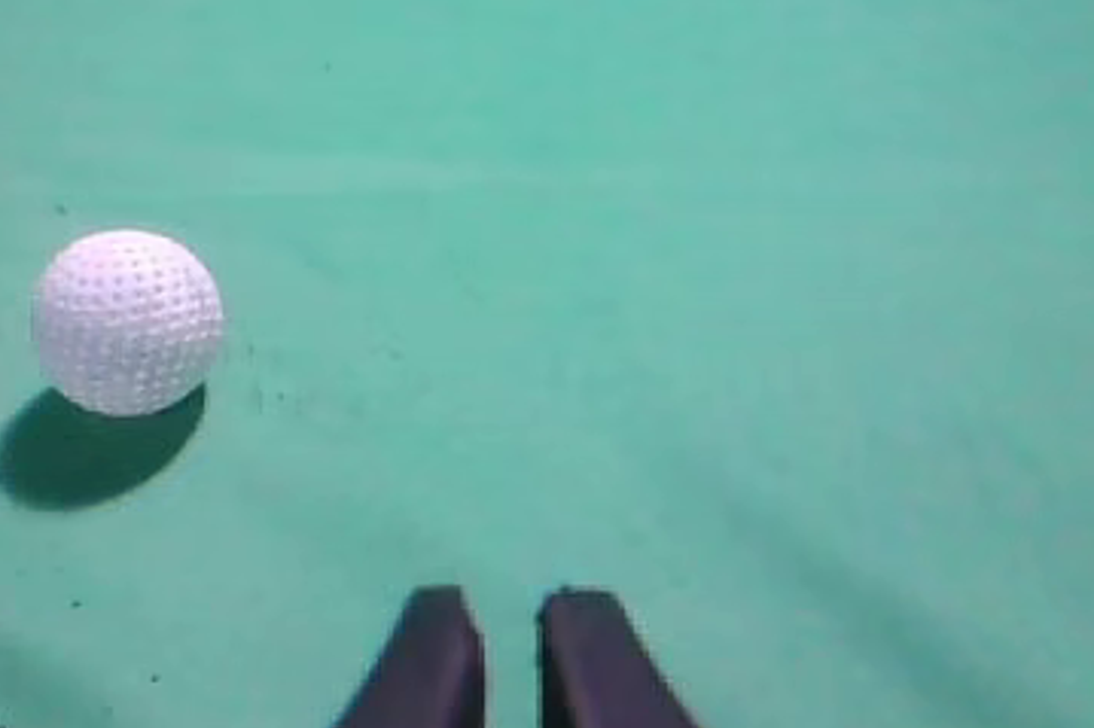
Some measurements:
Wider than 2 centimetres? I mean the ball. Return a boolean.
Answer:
true
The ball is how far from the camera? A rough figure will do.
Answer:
~30 centimetres
